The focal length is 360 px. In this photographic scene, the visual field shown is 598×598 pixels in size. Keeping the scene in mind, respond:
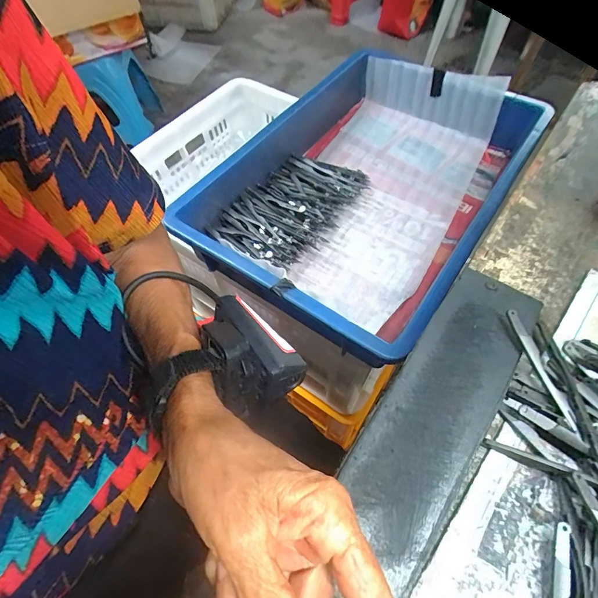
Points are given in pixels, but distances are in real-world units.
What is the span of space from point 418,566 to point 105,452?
19.9 cm

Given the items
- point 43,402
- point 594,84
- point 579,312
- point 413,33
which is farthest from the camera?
point 413,33

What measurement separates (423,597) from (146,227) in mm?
278

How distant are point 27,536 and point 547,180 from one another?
1.559 ft

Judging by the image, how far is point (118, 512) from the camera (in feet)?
0.874

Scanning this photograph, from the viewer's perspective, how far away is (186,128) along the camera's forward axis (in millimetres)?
616

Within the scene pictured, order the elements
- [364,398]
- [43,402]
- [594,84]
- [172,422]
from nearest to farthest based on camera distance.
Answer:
1. [172,422]
2. [43,402]
3. [594,84]
4. [364,398]

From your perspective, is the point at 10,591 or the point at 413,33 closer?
the point at 10,591

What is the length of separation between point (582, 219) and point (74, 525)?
1.484 feet

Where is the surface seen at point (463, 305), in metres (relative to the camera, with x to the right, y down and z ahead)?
(0.119, 0.004, 0.263)

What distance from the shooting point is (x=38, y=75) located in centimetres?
17.7

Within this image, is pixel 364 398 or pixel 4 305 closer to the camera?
pixel 4 305

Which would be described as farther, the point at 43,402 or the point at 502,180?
the point at 502,180

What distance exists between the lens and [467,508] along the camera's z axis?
207 millimetres

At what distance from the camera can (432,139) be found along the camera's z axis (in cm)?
53.1

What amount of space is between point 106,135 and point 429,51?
1245mm

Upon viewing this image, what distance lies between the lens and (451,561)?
0.638ft

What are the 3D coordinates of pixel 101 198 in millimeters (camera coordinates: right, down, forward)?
(-124, -63, 228)

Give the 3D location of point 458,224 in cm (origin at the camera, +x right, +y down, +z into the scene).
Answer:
(19.8, -9.2, 44.9)

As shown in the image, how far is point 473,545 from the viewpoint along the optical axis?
19.8cm

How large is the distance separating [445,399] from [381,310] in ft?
0.573

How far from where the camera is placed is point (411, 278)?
16.26 inches

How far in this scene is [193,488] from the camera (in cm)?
14.8
